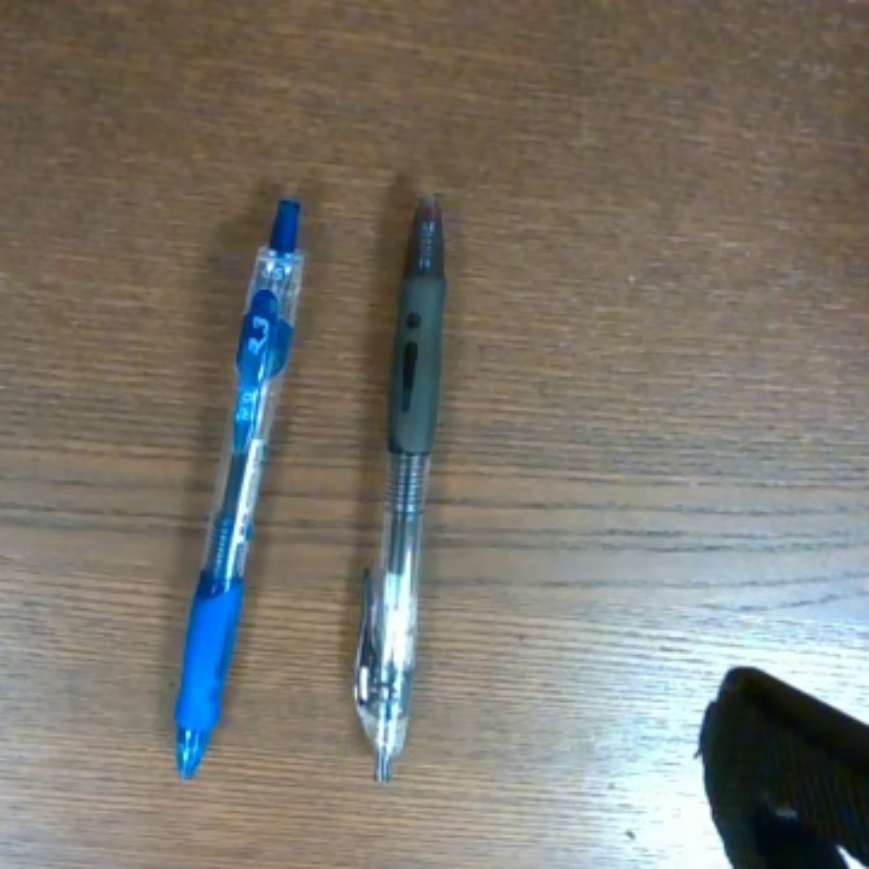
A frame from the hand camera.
Q1. After a quarter turn clockwise of the image, which of the grey pen at x=387, y=640 or the blue pen at x=278, y=261 lies closer to the left edge?
a: the blue pen b: the grey pen
A1. b

Q2. If the hand sits mid-frame, which side of it, right or left, has more room to spare because of the blue pen at x=278, y=261?
a: right b: left
A2. a

